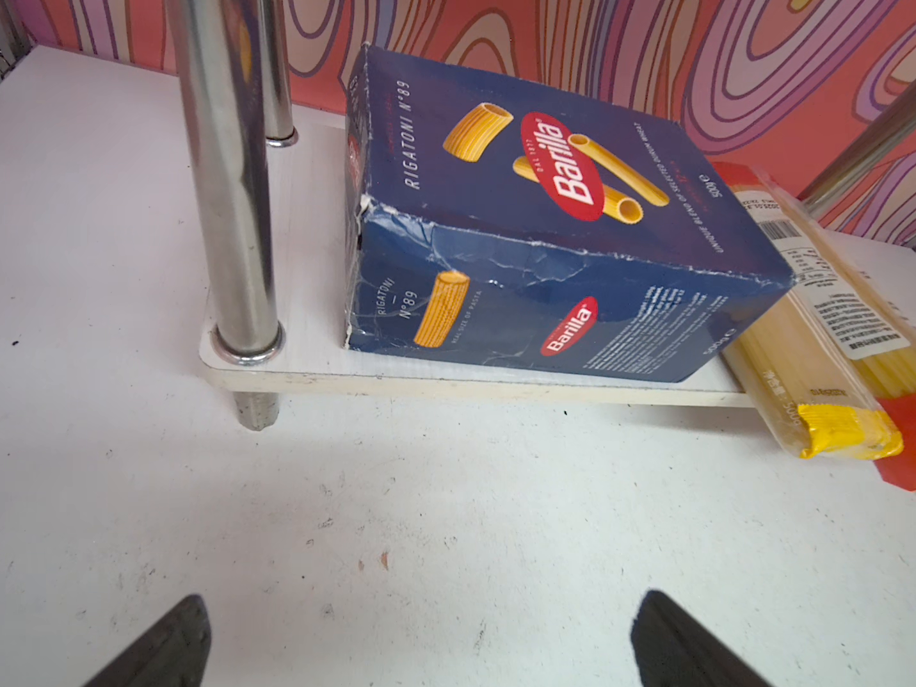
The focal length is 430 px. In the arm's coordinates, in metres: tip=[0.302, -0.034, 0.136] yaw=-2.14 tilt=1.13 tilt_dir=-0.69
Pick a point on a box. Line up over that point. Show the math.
Box: at (553, 241)
Where the gripper would land: (344, 678)
Offset right in the image ≈ 0.053 m
Offset up in the image ≈ 0.124 m
Image right, in the arm's axes = (cos(yaw), sin(yaw)) = (cos(-2.14), sin(-2.14)) = (-0.539, -0.842)
Image up, in the arm's axes = (-sin(yaw), cos(yaw)) = (0.842, -0.539)
Move = offset right * image right + offset up * image up = 0.053 * (-0.539, -0.842) + 0.124 * (0.842, -0.539) = (0.076, -0.111) m
Goal = tip + move = (0.302, -0.034) + (0.076, -0.111) = (0.378, -0.145) m
Distance to move = sqrt(0.076^2 + (-0.111)^2) = 0.135 m
Already lined up (within 0.02 m)? 0.135 >= 0.02, so no
